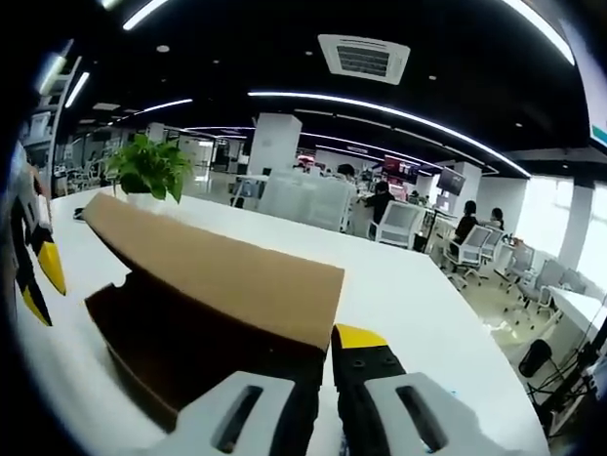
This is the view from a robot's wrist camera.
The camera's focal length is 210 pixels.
In camera coordinates, the spot at <413, 226> has a depth of 8 ft.
In camera coordinates, the spot at <256, 219> has a depth of 3 ft.
In camera coordinates, the spot at <245, 184> has a depth of 12 ft.
In camera coordinates, the spot at <263, 142> has a depth of 18 ft.
In camera coordinates, the spot at <291, 92> has a depth of 11 ft.
In camera coordinates, the spot at <447, 260> has a depth of 9 ft.
A straight line from the spot at <263, 142> to the spot at <425, 297> would be 19 ft long.
